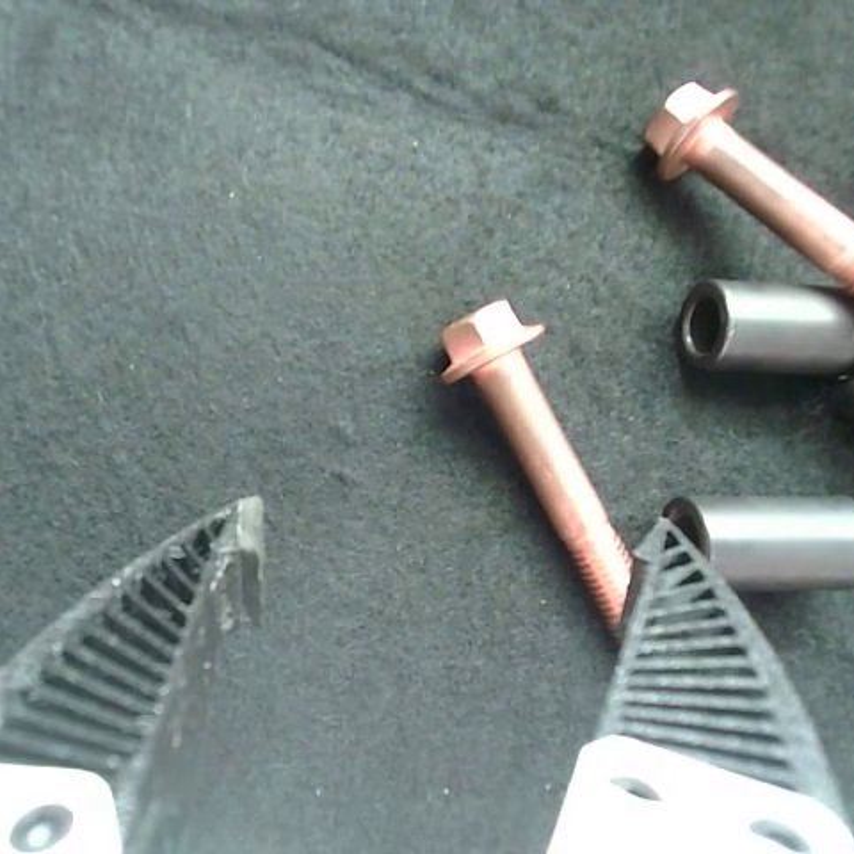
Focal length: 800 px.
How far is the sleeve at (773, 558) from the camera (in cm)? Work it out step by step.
Actual size: about 1.8 cm
Opposite edges: (773, 591), (774, 497)
Size in pixels = sqrt((774 - 773)^2 + (591 - 497)^2) = 94 px
Depth = focal length * actual size / size in pixels = 800 * 1.8 / 94 = 15.3 cm
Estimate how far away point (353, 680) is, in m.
0.149
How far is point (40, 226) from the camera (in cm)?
15.9
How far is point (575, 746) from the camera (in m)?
0.151
